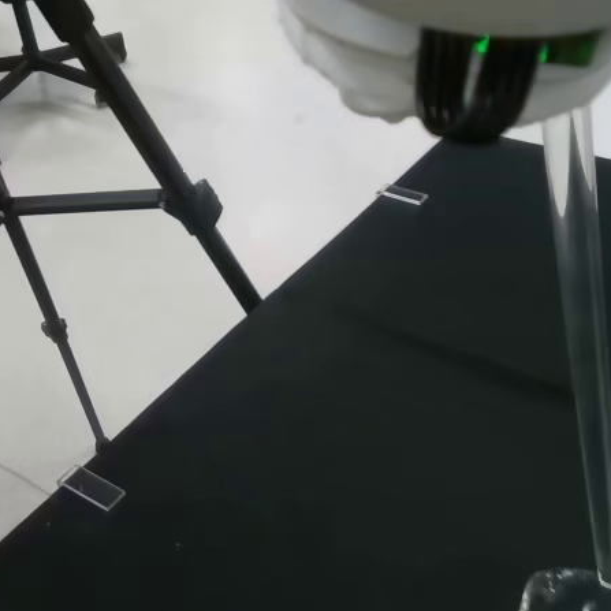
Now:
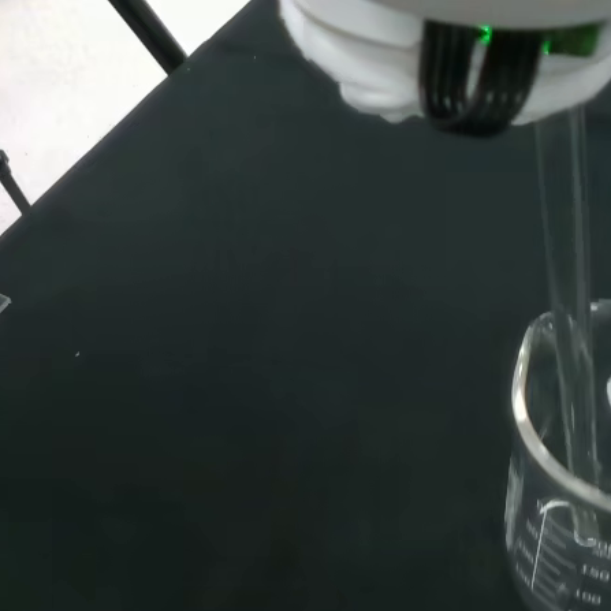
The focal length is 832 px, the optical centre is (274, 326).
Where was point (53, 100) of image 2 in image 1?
[92, 257]
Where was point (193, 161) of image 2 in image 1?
[268, 389]
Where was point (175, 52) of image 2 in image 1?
[252, 291]
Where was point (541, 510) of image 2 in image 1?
out of view
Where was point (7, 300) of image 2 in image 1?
[123, 492]
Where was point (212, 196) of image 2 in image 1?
[283, 420]
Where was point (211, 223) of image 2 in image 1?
[282, 443]
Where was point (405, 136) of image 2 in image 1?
[433, 387]
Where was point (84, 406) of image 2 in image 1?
[185, 588]
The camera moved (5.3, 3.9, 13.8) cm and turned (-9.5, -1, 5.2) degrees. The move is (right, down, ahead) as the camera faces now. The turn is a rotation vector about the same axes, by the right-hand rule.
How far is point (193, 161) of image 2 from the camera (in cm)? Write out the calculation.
Match in image 1: (268, 389)
Lens distortion: small
Corrected for the turn = (268, 389) rotated by (9.5, 1, -5.2) degrees = (282, 251)
Shift in y = 251 − 161 = 90 px
Pixels from centre = 251 − 326 = -75 px
Depth = (focal length × move down − pixels from centre × move ahead) ÷ shift = (832 × 3.9 − (-75) × 13.8) ÷ 90 = (3244.8 − (-1035)) ÷ 90 = 4279.8 ÷ 90 = 47.6 cm
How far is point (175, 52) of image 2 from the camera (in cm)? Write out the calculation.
Match in image 1: (252, 291)
Lens distortion: small
Corrected for the turn = (252, 291) rotated by (9.5, 1, -5.2) degrees = (257, 152)
Shift in y = 152 − 52 = 100 px
Pixels from centre = 152 − 326 = -174 px
Depth = (focal length × move down − pixels from centre × move ahead) ÷ shift = (832 × 3.9 − (-174) × 13.8) ÷ 100 = (3244.8 − (-2401.2)) ÷ 100 = 5646 ÷ 100 = 56.5 cm
